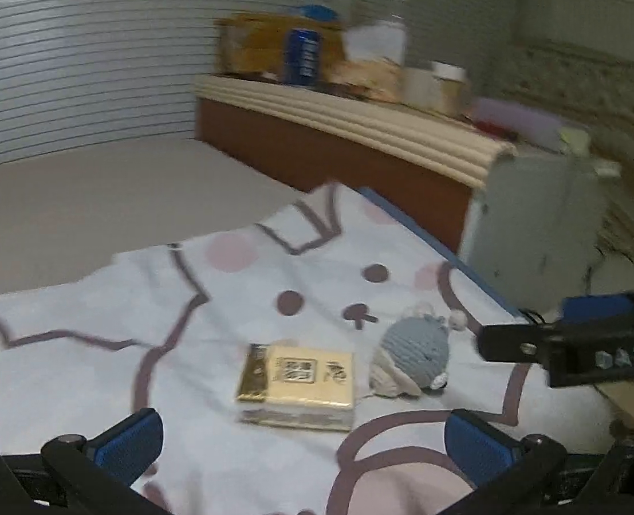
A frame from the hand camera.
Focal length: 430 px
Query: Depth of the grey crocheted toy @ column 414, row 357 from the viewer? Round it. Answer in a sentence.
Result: The grey crocheted toy @ column 414, row 357 sits about 27 centimetres away.
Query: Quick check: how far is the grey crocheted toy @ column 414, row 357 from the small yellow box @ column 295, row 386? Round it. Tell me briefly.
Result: Approximately 8 centimetres.
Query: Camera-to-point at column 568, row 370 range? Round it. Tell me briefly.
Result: Close to 14 centimetres.
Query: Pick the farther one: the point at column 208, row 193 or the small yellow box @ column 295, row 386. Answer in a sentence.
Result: The point at column 208, row 193 lies farther out.
